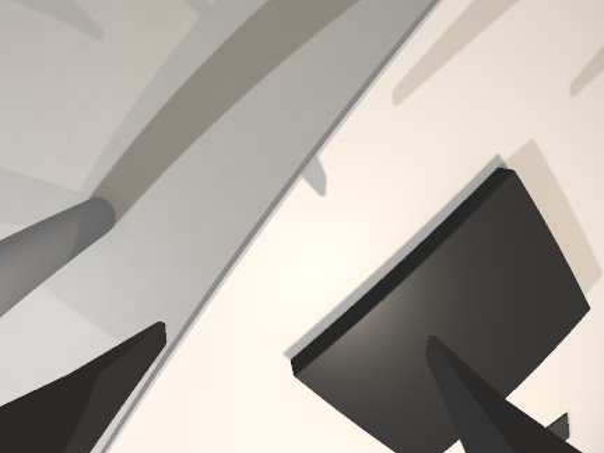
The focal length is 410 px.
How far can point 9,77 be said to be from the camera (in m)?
0.784

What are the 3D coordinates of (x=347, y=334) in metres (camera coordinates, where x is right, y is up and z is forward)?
(0.028, -0.068, 0.251)

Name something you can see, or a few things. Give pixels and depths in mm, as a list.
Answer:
- box (455, 295): 256 mm

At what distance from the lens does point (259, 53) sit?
860 millimetres

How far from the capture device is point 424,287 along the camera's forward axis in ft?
0.824

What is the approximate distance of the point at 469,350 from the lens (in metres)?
0.268

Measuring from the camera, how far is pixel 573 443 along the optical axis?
0.352m

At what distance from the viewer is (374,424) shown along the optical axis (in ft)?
0.888

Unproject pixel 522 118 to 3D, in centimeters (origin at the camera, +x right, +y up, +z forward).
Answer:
(15.7, 7.8, 25.9)

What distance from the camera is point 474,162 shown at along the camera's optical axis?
0.261 meters

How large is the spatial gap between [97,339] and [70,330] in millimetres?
77

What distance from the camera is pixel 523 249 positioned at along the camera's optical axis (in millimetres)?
256
